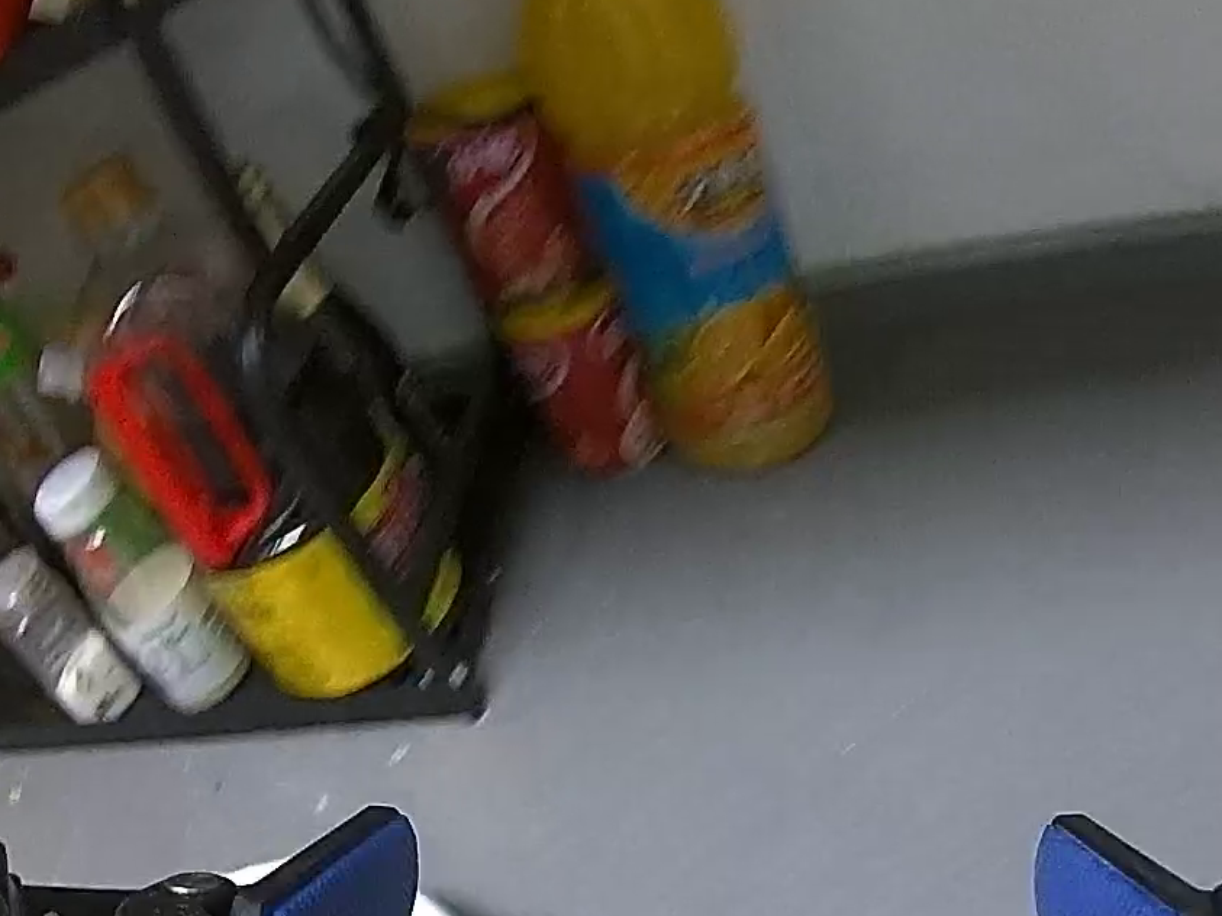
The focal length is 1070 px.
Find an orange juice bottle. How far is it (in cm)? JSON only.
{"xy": [624, 48], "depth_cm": 35.5}
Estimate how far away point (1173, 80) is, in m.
0.424
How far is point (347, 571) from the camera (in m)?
0.395
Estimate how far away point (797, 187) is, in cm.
48.4
